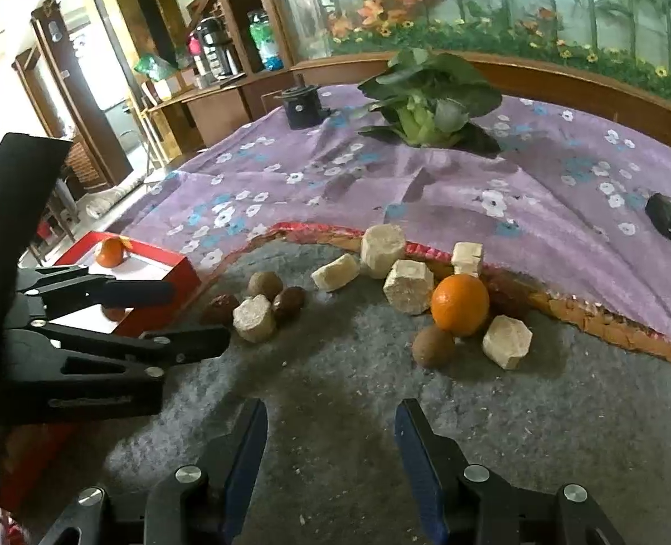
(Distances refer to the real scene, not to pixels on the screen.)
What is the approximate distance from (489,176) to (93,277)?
32.9 cm

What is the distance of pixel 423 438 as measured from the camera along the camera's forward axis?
84 mm

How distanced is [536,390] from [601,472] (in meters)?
0.058

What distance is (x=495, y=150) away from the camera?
0.344 meters

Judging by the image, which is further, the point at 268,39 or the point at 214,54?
the point at 214,54

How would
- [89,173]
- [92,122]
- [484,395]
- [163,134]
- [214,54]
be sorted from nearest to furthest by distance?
[484,395] < [214,54] < [163,134] < [92,122] < [89,173]

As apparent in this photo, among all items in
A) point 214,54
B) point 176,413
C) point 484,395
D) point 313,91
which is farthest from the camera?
point 214,54

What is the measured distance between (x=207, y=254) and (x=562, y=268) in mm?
293

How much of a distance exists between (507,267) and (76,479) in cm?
32.0

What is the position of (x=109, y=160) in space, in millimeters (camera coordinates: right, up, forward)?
(-2400, 1306, 3007)

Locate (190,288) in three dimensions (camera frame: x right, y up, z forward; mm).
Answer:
(-114, -10, 255)

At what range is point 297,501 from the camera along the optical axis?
13.2 centimetres

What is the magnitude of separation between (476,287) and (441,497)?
0.124 metres

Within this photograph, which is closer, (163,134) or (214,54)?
(214,54)

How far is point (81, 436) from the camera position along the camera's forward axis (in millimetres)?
170

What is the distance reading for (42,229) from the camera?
2440mm

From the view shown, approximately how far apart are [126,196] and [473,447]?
353.4cm

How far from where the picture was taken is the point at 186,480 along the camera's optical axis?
6.3cm

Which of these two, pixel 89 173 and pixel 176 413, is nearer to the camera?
pixel 176 413

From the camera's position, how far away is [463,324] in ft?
0.544

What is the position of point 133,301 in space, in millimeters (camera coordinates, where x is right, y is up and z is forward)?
(-131, -15, 196)

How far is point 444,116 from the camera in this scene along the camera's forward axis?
0.301 metres

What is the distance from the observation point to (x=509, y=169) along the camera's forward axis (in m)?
0.293
